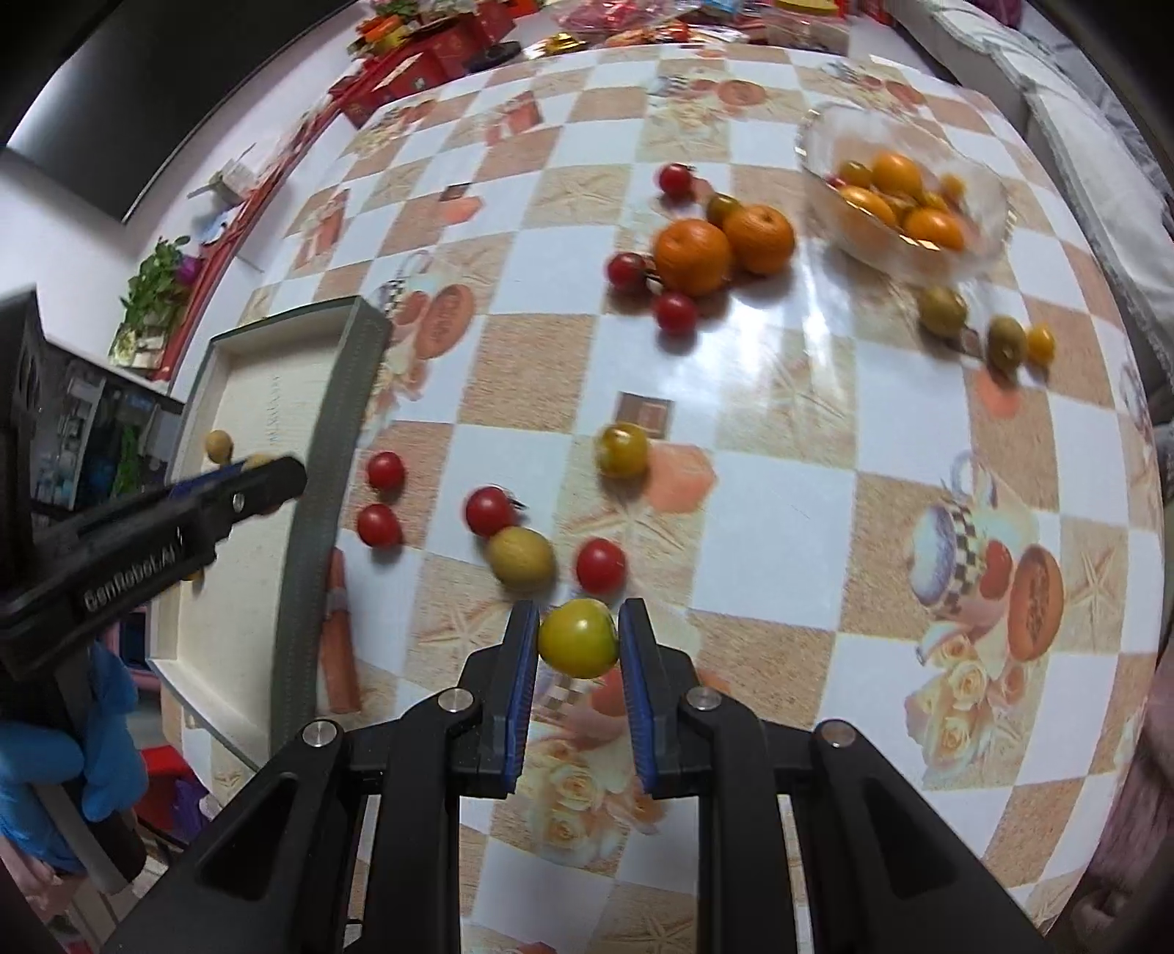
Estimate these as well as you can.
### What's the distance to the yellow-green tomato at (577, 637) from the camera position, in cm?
The yellow-green tomato at (577, 637) sits about 11.2 cm away.

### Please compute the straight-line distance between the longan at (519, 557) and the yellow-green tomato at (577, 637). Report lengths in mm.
I get 65 mm.

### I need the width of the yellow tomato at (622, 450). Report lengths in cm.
I'd put it at 2.2 cm.

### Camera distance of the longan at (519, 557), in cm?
17.2 cm from the camera.

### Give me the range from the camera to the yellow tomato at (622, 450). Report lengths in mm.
I'd estimate 174 mm.

